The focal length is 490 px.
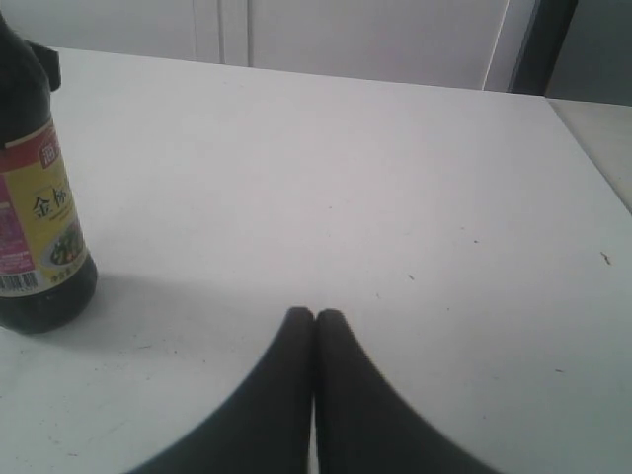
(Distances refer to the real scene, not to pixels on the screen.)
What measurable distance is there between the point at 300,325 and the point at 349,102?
1.824 ft

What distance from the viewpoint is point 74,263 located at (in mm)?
302

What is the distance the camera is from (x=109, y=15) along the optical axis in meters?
0.963

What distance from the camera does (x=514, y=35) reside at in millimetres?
901

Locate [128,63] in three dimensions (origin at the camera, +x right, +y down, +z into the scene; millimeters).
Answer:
(-257, -213, 680)

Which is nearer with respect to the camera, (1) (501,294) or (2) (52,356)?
(2) (52,356)

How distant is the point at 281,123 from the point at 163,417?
0.373 meters

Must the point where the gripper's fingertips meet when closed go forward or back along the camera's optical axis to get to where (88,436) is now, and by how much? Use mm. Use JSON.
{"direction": "forward", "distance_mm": 141}

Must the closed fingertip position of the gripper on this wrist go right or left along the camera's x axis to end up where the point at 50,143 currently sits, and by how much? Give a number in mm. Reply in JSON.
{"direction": "left", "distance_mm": 137}

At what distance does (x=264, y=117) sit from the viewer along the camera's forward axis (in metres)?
0.581

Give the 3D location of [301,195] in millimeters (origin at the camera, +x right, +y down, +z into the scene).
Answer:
(-12, -21, 455)

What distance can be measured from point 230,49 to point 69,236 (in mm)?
757

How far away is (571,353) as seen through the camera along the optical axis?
32.9 cm

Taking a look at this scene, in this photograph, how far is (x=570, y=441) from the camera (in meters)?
0.277

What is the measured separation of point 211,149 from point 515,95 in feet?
1.443

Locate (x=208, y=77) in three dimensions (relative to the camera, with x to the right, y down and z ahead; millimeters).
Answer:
(-144, -190, 665)

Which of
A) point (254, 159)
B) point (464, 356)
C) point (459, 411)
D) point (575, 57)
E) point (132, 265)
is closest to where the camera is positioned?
point (459, 411)

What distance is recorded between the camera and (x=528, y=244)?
16.50 inches

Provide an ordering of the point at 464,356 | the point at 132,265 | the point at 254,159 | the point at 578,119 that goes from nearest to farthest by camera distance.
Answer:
1. the point at 464,356
2. the point at 132,265
3. the point at 254,159
4. the point at 578,119

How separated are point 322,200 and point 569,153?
309 mm

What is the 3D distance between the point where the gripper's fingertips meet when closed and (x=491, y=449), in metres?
0.204

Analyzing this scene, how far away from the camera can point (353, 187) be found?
471mm

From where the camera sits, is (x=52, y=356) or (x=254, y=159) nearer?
(x=52, y=356)

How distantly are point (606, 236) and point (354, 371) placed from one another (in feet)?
1.416

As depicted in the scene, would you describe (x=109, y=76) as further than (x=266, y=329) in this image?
Yes

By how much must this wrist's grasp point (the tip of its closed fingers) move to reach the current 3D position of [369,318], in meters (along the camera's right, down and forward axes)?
(0.039, 0.039, 0.220)

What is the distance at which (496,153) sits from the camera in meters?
0.547
